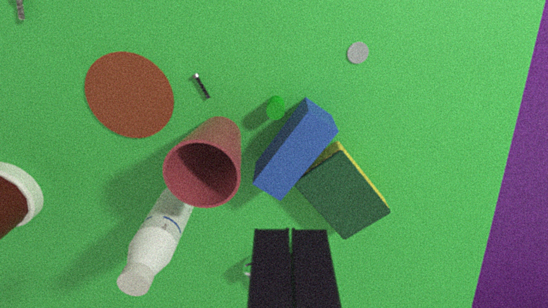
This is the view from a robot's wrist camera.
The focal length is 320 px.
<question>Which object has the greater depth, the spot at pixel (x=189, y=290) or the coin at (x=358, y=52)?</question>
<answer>That's the spot at pixel (x=189, y=290).</answer>
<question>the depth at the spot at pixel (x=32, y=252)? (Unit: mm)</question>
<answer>It's about 473 millimetres away.</answer>
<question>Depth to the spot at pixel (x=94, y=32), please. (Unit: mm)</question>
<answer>About 340 millimetres from the camera.</answer>
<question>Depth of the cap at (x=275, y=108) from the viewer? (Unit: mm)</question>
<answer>About 342 millimetres from the camera.</answer>
